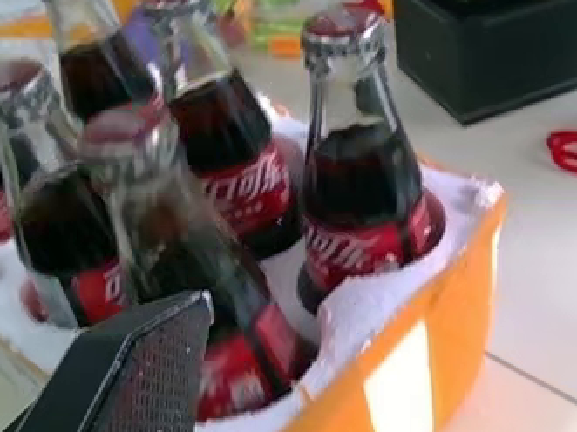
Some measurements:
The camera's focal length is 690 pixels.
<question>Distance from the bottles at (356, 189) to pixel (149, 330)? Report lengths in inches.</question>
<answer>Close to 7.1 in.</answer>
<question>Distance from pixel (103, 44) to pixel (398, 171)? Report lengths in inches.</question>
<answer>Close to 7.0 in.</answer>
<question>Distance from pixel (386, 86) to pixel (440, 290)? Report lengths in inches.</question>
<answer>Close to 3.0 in.</answer>
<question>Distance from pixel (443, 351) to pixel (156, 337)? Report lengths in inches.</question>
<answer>Close to 8.3 in.</answer>
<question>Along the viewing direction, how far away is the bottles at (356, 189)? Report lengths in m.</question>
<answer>It's roughly 0.255 m from the lens.</answer>
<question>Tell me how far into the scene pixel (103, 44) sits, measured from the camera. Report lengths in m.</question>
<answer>That's 0.356 m.</answer>
